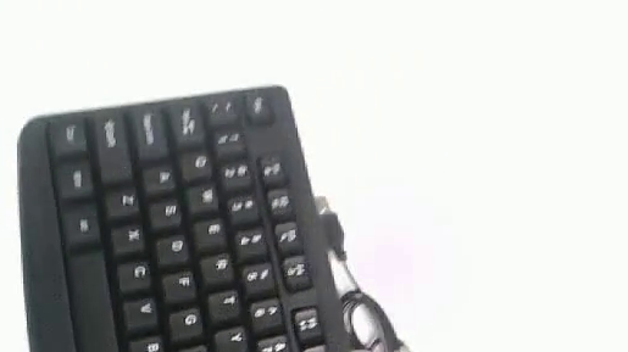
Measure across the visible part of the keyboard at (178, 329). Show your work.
Real size ≈ 14.7 cm
Endpoints: (31, 350), (340, 307)
Size in pixels = √((340 - 31)² + (350 - 307)²) = 312 px
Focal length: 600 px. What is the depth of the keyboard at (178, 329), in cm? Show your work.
Distance from the camera = focal length × real size / size in pixels = 600 × 14.7 / 312 = 28.3 cm
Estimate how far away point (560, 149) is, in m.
0.402
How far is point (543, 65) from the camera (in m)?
0.420
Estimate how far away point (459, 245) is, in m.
0.364
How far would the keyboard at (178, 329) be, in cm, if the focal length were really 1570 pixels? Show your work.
Distance from the camera = focal length × real size / size in pixels = 1570 × 14.7 / 312 = 74.0 cm
